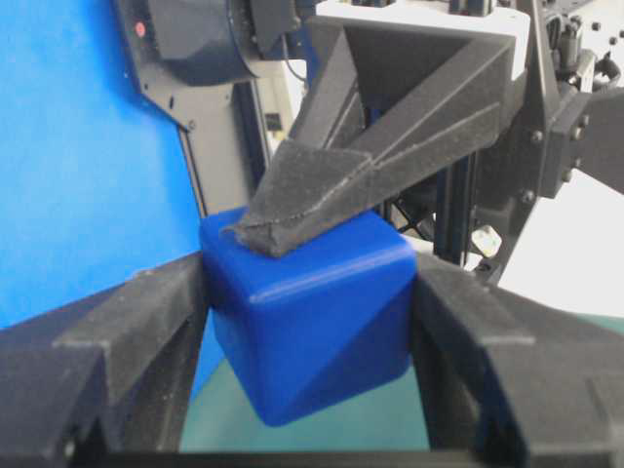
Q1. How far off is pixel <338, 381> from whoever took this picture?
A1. Approx. 14.8 centimetres.

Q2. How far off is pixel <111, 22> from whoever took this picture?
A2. Approx. 50.0 centimetres.

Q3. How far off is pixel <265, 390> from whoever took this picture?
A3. Approx. 13.9 centimetres.

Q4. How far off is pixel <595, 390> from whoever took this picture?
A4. Approx. 8.0 centimetres.

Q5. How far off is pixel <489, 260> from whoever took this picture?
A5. Approx. 23.3 centimetres.

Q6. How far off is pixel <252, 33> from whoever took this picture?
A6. Approx. 53.4 centimetres.

